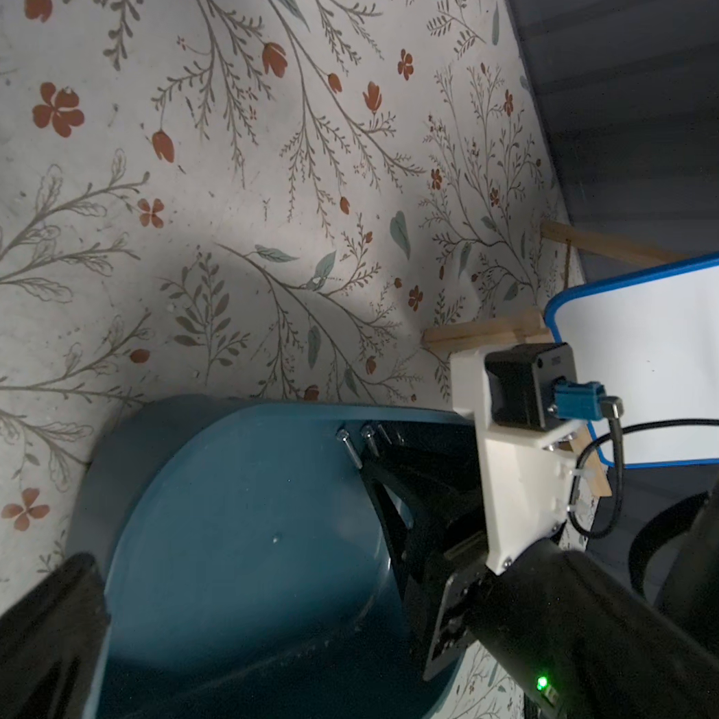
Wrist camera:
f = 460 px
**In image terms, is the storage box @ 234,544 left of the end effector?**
Yes

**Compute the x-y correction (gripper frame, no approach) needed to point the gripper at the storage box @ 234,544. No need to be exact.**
Left: 4 cm and down: 12 cm

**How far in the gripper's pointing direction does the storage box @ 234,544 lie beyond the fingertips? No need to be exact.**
10 cm

